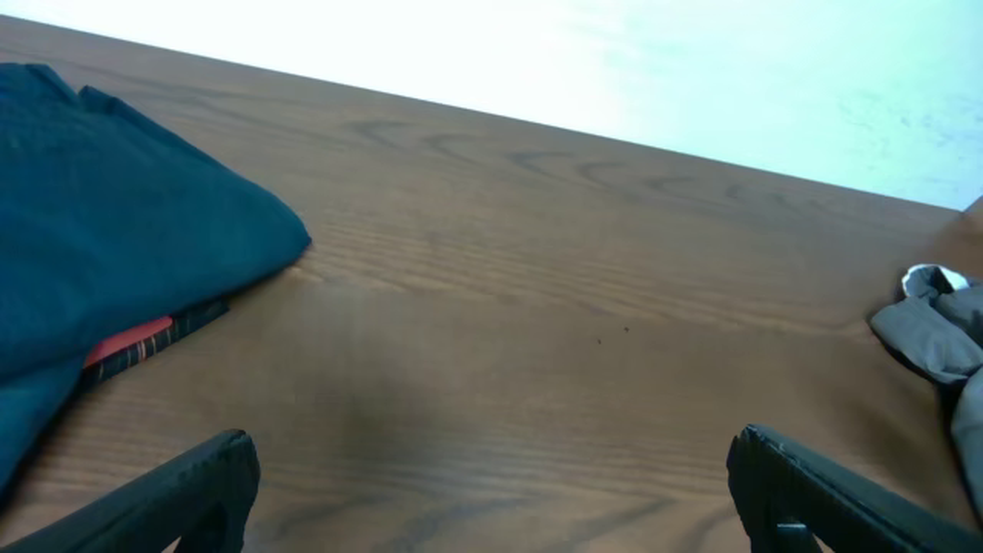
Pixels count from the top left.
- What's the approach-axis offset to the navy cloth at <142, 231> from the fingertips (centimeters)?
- Around 22.9 cm forward.
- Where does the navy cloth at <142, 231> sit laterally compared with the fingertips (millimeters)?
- 229 mm to the left.
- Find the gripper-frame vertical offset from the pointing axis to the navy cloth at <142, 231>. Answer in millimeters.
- You'd move 42 mm down.
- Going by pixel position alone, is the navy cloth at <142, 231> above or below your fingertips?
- The navy cloth at <142, 231> appears above the fingertips in the photo.
